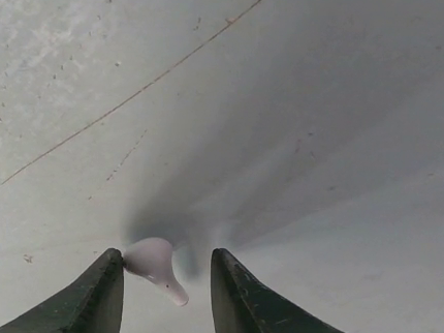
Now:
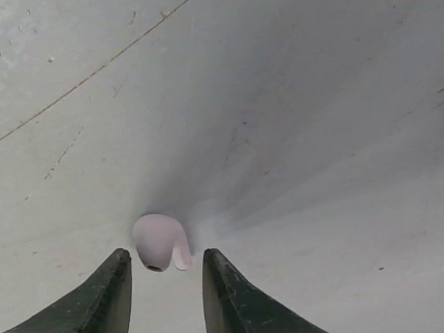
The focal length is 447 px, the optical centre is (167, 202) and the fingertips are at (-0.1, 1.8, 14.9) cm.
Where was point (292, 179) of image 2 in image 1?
[360, 197]
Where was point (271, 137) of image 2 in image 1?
[338, 150]
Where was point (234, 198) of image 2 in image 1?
[297, 212]
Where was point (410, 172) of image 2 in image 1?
out of view
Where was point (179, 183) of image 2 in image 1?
[241, 193]
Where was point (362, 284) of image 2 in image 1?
[440, 320]
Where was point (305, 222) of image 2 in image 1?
[373, 245]
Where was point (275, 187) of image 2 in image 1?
[341, 204]
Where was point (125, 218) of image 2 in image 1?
[186, 225]
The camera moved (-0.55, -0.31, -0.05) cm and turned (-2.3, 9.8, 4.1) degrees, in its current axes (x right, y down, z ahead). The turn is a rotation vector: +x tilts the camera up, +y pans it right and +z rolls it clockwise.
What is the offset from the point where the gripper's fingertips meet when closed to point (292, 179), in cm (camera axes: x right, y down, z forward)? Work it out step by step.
Same point in image 1: (360, 197)
Lens distortion: small
With the camera's turn undone = (360, 197) rotated by (2.3, -9.8, -4.1) degrees = (274, 169)
Disparity in x = 274 − 292 = -18 px
Pixels from centre = 274 − 167 = 107 px
Depth = (focal length × move right − pixels from centre × move ahead) / disparity = (447 × (-0.55) − 107 × (-0.05)) / (-18) = (-245.85 − (-5.35)) / (-18) = -240.5 / (-18) = 13.4 cm
Right of the camera = (x − centre x) × depth / focal length = (292 − 167) × 13.4 / 447 = 3.7 cm
Down from the camera = (y − centre y) × depth / focal length = (179 − 202) × 13.4 / 447 = -0.7 cm
Offset = (right, down, depth) − fingertips = (3.7, -0.7, 13.4) − (-0.1, 1.8, 14.9) = (3.8, -2.5, -1.5) cm
Between the fingers? no
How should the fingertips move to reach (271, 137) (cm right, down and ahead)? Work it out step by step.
Same point in image 1: (338, 150)
Lens distortion: small
With the camera's turn undone = (338, 150) rotated by (2.3, -9.8, -4.1) degrees = (251, 126)
Disparity in x = 251 − 271 = -20 px
Pixels from centre = 251 − 167 = 84 px
Depth = (focal length × move right − pixels from centre × move ahead) / disparity = (447 × (-0.55) − 84 × (-0.05)) / (-20) = (-245.85 − (-4.2)) / (-20) = -241.65 / (-20) = 12.1 cm
Right of the camera = (x − centre x) × depth / focal length = (271 − 167) × 12.1 / 447 = 2.8 cm
Down from the camera = (y − centre y) × depth / focal length = (137 − 202) × 12.1 / 447 = -1.8 cm
Offset = (right, down, depth) − fingertips = (2.8, -1.8, 12.1) − (-0.1, 1.8, 14.9) = (2.9, -3.6, -2.8) cm
Between the fingers? no
